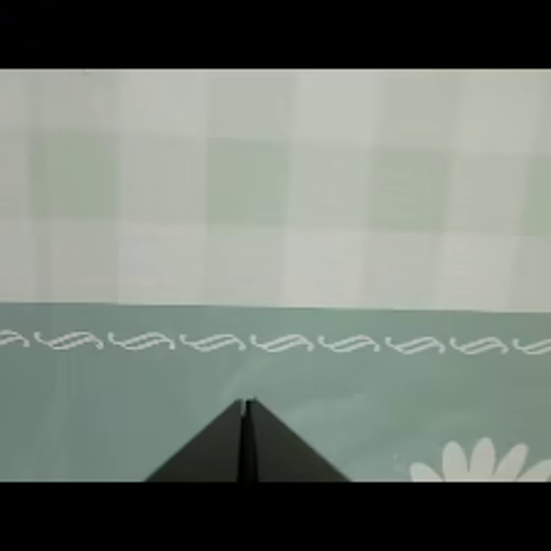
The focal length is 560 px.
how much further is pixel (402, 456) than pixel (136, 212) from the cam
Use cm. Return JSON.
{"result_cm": 4.6}
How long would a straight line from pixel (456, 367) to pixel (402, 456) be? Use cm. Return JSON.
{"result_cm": 5.9}
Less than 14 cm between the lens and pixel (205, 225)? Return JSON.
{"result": false}
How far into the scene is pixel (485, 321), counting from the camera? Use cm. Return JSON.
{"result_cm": 30.2}
